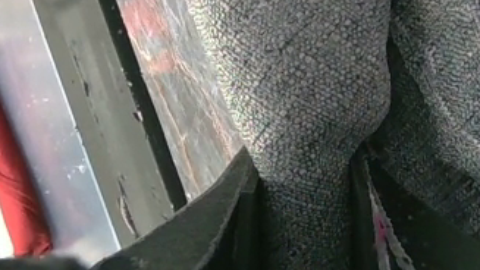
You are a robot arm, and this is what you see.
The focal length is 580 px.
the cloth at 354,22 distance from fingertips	4.7 cm
